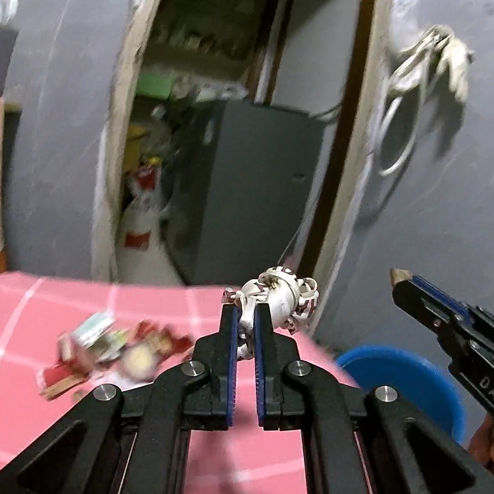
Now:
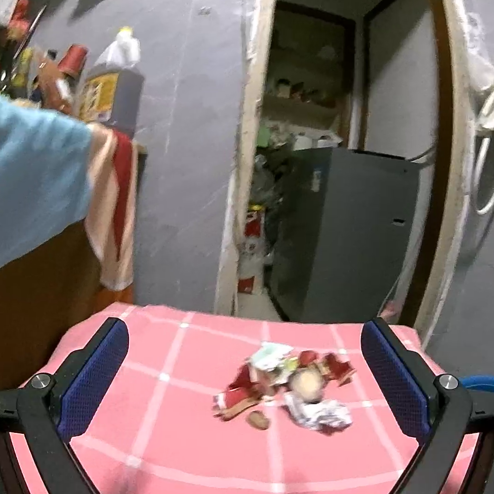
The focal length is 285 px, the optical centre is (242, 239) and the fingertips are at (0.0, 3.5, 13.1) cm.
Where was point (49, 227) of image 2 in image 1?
out of view
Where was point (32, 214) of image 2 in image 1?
out of view
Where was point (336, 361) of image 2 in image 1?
[172, 336]
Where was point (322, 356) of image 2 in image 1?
[162, 328]
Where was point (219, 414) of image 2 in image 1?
[43, 393]
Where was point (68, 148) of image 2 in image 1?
out of view
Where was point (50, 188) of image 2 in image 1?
out of view
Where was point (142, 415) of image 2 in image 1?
out of view
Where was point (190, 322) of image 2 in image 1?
[36, 290]
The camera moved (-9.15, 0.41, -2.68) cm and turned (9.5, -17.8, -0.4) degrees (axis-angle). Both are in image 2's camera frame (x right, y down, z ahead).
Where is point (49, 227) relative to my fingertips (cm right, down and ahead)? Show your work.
Match in image 1: out of view, so can't triangulate
Depth by eye ~ 24.1 cm
Right of the camera ~ -19.7 cm
Down from the camera ~ -1.2 cm
From the fingertips = (right, down, depth) - fingertips = (-19.7, -1.2, 24.1) - (0.0, 3.5, 13.1) = (-19.7, -4.7, 11.0) cm
Between the fingers? no
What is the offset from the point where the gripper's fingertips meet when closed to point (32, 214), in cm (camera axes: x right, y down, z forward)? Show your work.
Match in image 1: out of view, so can't triangulate
Depth by eye ~ 20.5 cm
Right of the camera ~ -19.0 cm
Down from the camera ~ -2.3 cm
From the fingertips = (right, down, depth) - fingertips = (-19.0, -2.3, 20.5) - (0.0, 3.5, 13.1) = (-19.0, -5.8, 7.4) cm
Between the fingers? no
